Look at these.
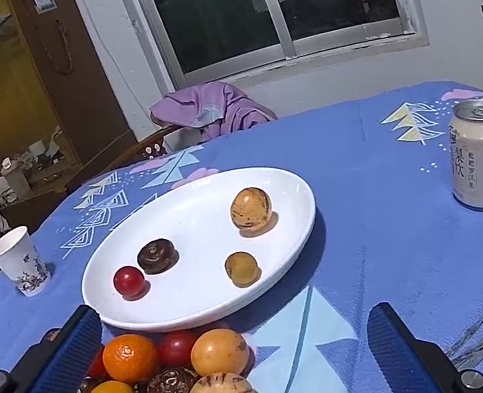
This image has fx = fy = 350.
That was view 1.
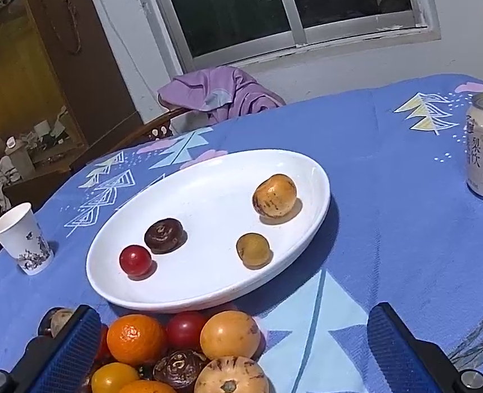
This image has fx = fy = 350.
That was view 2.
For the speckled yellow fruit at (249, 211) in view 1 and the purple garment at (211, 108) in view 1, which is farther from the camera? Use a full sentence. Of the pair the speckled yellow fruit at (249, 211) in view 1 and the purple garment at (211, 108) in view 1, the one farther out is the purple garment.
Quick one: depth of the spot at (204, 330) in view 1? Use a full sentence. The spot at (204, 330) in view 1 has a depth from the camera of 25.9 centimeters.
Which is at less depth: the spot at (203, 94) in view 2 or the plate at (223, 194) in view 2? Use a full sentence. Between the spot at (203, 94) in view 2 and the plate at (223, 194) in view 2, the lens is nearest to the plate at (223, 194) in view 2.
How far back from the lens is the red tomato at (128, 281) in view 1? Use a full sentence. The distance between the lens and the red tomato at (128, 281) in view 1 is 31.9 centimeters.
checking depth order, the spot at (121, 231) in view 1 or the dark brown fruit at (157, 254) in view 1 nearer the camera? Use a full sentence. Comparing the spot at (121, 231) in view 1 with the dark brown fruit at (157, 254) in view 1, the nearer to the camera is the dark brown fruit at (157, 254) in view 1.
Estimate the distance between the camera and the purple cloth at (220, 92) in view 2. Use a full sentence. The z-distance from the camera to the purple cloth at (220, 92) in view 2 is 115.7 centimeters.
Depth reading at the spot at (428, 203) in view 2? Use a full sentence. The estimated depth of the spot at (428, 203) in view 2 from the camera is 29.8 centimeters.
